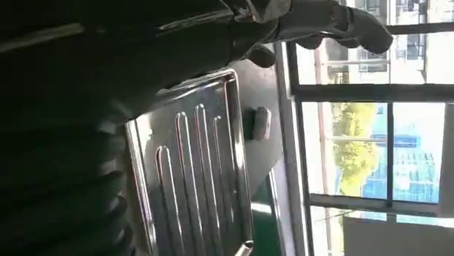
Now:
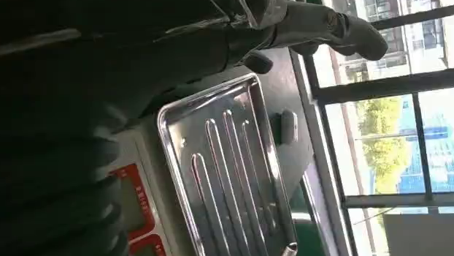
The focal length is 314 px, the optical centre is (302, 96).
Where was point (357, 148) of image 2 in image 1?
[327, 147]
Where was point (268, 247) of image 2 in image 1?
[224, 242]
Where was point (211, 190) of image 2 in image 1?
[172, 183]
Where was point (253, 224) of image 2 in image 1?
[211, 218]
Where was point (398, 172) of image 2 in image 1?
[364, 175]
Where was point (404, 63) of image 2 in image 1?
[385, 70]
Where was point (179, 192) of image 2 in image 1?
[139, 181]
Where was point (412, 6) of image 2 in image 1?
[400, 16]
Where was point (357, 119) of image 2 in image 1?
[331, 119]
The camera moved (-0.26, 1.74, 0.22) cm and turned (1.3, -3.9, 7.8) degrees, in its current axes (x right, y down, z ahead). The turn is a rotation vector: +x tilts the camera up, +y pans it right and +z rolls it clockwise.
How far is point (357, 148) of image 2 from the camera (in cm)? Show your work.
Same point in image 1: (327, 147)
Lens distortion: small
Without the rotation = (327, 147) rotated by (-1.3, 3.9, -7.8) degrees = (356, 149)
Shift in x = 356 − 357 = -1 px, too small to triangulate
Depth by eye ≈ 245.1 cm
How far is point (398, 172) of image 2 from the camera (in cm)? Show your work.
Same point in image 1: (364, 175)
Lens distortion: small
Without the rotation = (364, 175) rotated by (-1.3, 3.9, -7.8) degrees = (398, 173)
Shift in y = 173 − 172 = 1 px, too small to triangulate
Depth by eye ≈ 237.0 cm
